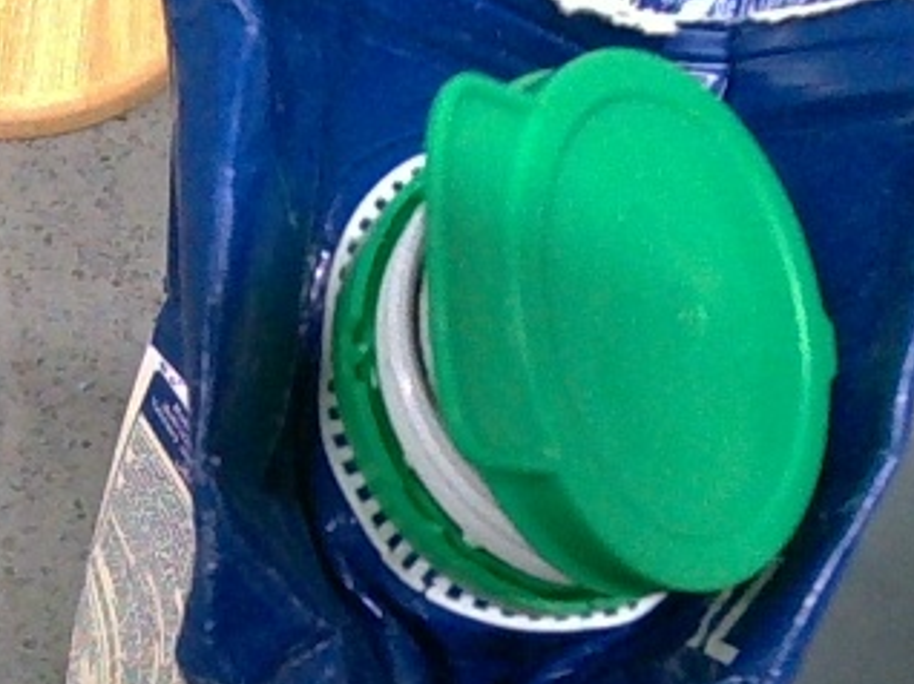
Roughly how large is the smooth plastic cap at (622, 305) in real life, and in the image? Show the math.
Real size: about 3.0 cm
Edge pixels: (577, 60), (675, 591)
Size in pixels = sqrt((675 - 577)^2 + (591 - 60)^2) = 540 px
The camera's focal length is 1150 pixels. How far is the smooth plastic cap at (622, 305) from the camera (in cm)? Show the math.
Depth = focal length * real size / size in pixels = 1150 * 3.0 / 540 = 6.4 cm
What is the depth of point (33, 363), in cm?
27.0
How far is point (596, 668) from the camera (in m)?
0.077
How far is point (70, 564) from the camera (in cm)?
24.9
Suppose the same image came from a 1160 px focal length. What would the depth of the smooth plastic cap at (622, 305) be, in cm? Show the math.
Depth = focal length * real size / size in pixels = 1160 * 3.0 / 540 = 6.4 cm
